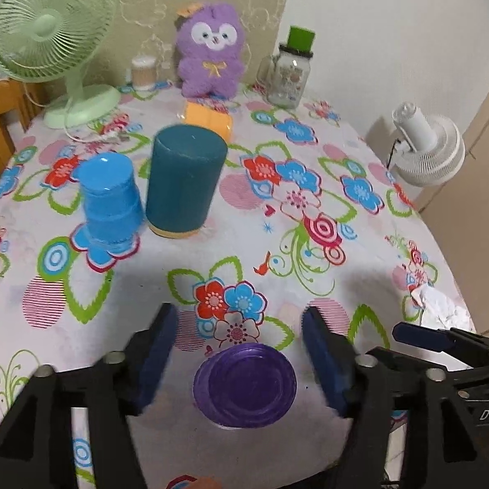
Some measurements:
Which way the white fan moves to reach the purple cup at [244, 384], left or right in the image: left.
the purple plush toy is the destination; in depth from the camera, the white fan goes closer
In this photo, the way the white fan must go, left or right, to reach the light blue cup at [110, 198] is left.
depth from camera, the light blue cup at [110, 198] vs the white fan: closer
versus the small container at [144, 73], the light blue cup at [110, 198] in camera depth: closer
Along the image's vertical axis, the light blue cup at [110, 198] is displaced from the green lid in this direction: down.
For the dark teal cup at [184, 181] to get to the light blue cup at [110, 198], it must be dragged across the image to the left.
the green lid is the destination; in depth from the camera, the white fan goes closer
